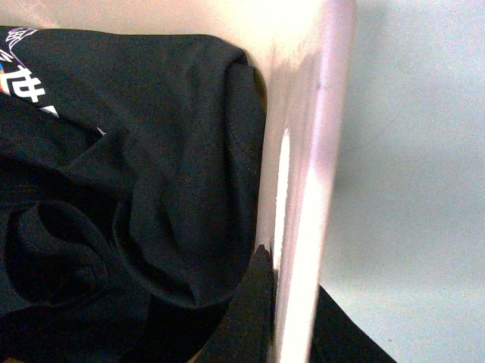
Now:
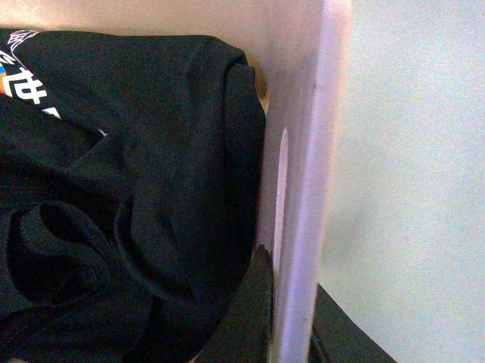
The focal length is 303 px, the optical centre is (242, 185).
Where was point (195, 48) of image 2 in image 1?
[196, 47]
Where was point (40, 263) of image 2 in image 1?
[38, 262]
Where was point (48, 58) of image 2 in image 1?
[46, 54]
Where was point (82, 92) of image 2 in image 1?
[81, 89]
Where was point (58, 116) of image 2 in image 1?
[56, 115]
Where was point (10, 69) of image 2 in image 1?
[8, 66]
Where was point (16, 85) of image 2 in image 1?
[14, 83]
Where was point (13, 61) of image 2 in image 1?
[11, 59]
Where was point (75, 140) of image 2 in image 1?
[73, 137]
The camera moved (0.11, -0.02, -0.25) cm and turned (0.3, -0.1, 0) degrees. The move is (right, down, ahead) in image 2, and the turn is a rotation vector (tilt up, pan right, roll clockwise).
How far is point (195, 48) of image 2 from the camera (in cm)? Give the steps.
Same point in image 1: (196, 47)
Lens distortion: small
Corrected for the turn = (196, 47) rotated by (-0.3, 0.1, 0) degrees = (197, 49)
Parallax in x = 197 - 195 = 2 px, too small to triangulate
Estimated depth: about 17.5 cm
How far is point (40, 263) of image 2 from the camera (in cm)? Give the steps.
Same point in image 1: (38, 262)
Lens distortion: small
Corrected for the turn = (38, 262) rotated by (-0.3, 0.1, 0) degrees = (38, 264)
Parallax in x = 38 - 40 = -2 px, too small to triangulate
Estimated depth: about 20.0 cm
